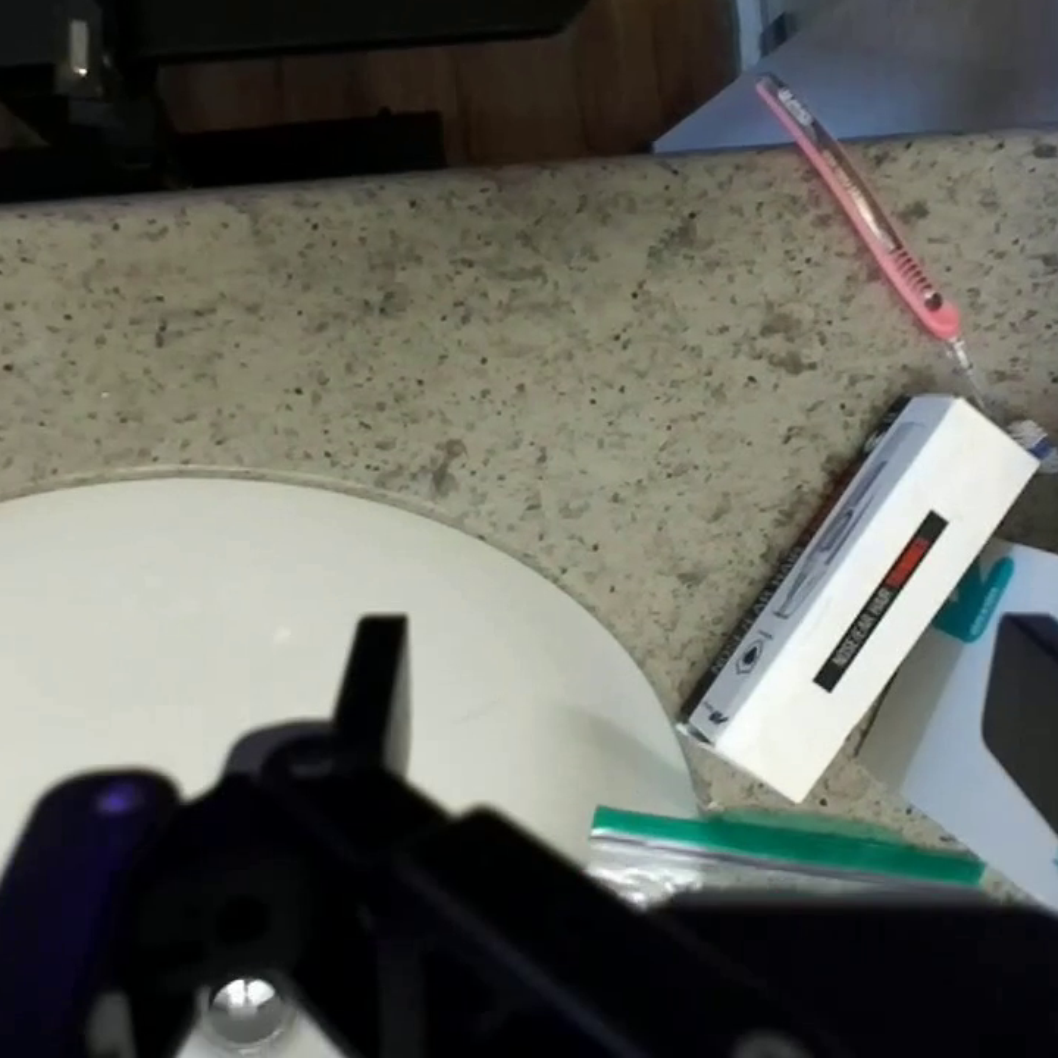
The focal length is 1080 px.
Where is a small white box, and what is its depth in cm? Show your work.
Pixel: (860, 603)
Edges: (735, 768), (986, 417)
Span in the image = √((986 - 735)² + (768 - 417)²) = 432 px
Real span ≈ 16.0 cm
Depth = focal length × real span / span in the image = 1080 × 16.0 / 432 = 40.0 cm
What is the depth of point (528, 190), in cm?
39.9
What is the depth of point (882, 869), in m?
0.437
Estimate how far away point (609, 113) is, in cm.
124.6
